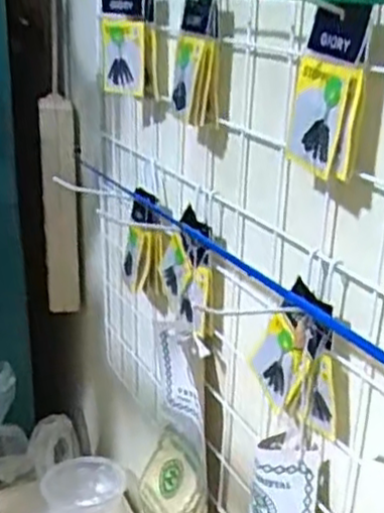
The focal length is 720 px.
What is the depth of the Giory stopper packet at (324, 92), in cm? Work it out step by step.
Edge pixels: (345, 4), (316, 178)
Actual size ≈ 9.8 cm
Size in pixels = √((345 - 316)² + (178 - 4)²) = 176 px
Depth = focal length × actual size / size in pixels = 720 × 9.8 / 176 = 40.1 cm
